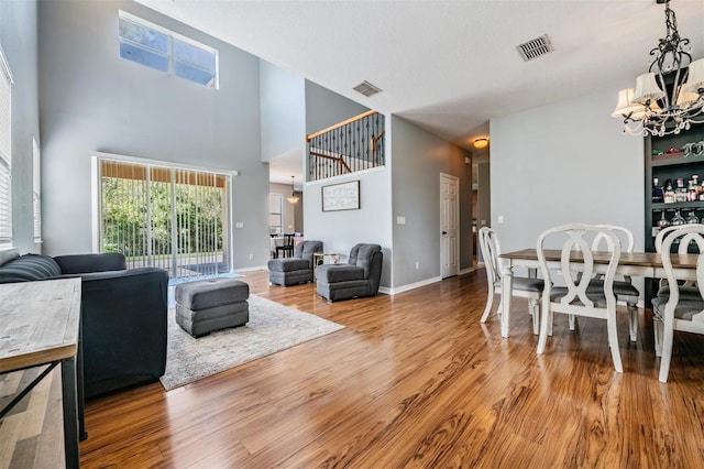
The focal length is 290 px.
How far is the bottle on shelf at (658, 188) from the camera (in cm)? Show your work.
Edges: (657, 177), (657, 202)
Real size: about 30.3 cm
Size in pixels = 202 - 177 = 25 px
Distance = focal length * real size / size in pixels = 290 * 30.3 / 25 = 351.5 cm
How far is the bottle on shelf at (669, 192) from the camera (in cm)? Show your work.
Edges: (668, 179), (669, 203)
Real size: about 27.7 cm
Size in pixels = sqrt((669 - 668)^2 + (203 - 179)^2) = 24 px
Distance = focal length * real size / size in pixels = 290 * 27.7 / 24 = 334.7 cm
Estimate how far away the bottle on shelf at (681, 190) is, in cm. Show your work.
Edges: (679, 178), (681, 201)
Real size: about 28.0 cm
Size in pixels = sqrt((681 - 679)^2 + (201 - 178)^2) = 23 px
Distance = focal length * real size / size in pixels = 290 * 28.0 / 23 = 353.0 cm
